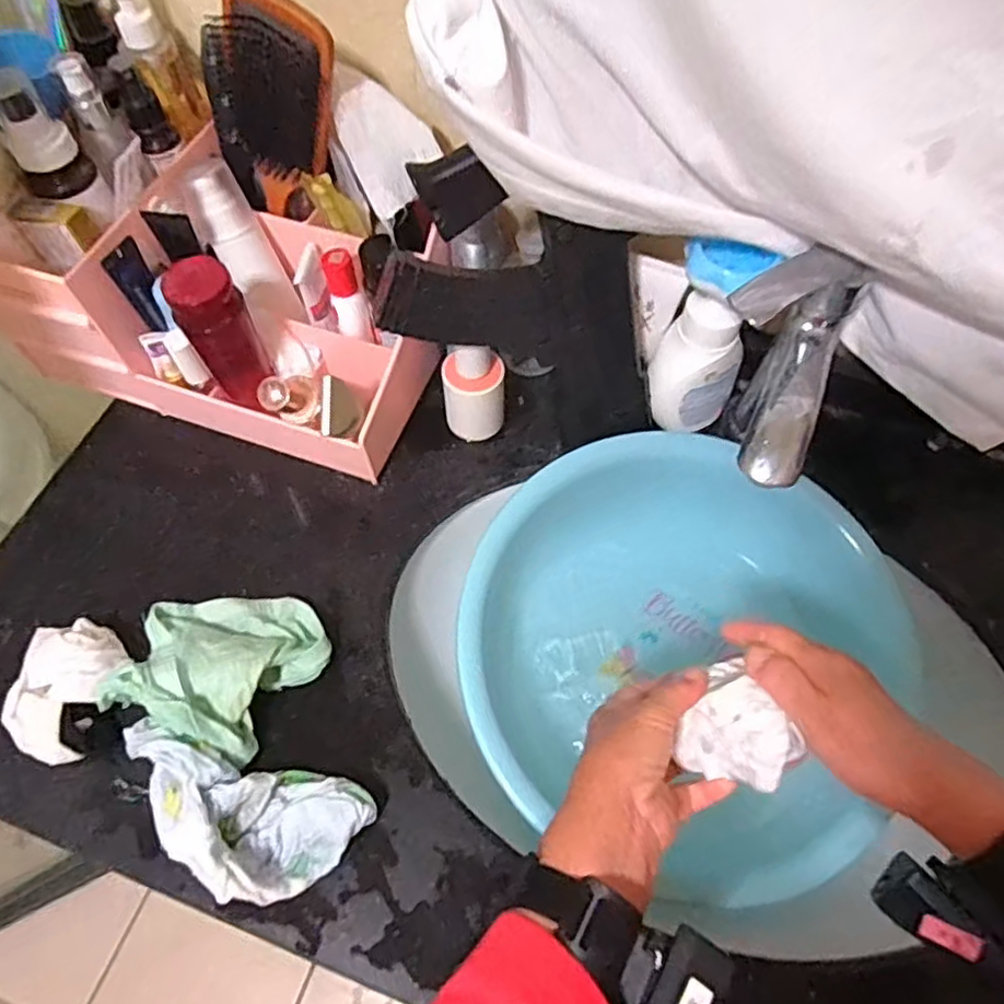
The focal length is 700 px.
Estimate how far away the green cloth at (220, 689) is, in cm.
49.8
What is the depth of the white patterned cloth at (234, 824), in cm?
44.9
